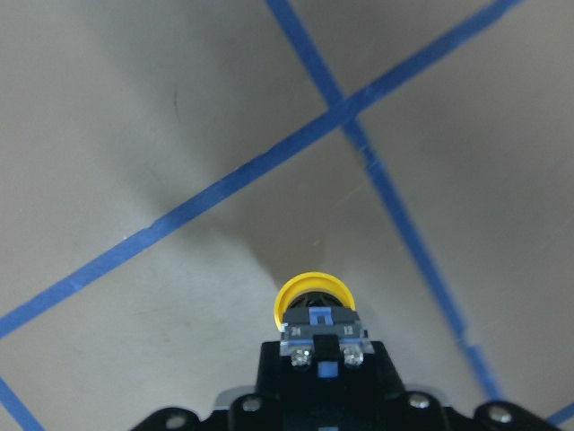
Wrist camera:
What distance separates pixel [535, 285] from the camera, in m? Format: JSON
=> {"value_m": 0.249}
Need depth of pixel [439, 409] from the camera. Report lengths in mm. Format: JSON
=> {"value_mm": 110}
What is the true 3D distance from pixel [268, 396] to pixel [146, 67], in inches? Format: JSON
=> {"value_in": 6.6}
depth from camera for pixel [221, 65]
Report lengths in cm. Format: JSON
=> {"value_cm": 21.1}
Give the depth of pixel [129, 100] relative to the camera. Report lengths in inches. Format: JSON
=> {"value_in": 8.3}
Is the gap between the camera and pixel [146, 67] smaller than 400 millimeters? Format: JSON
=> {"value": true}
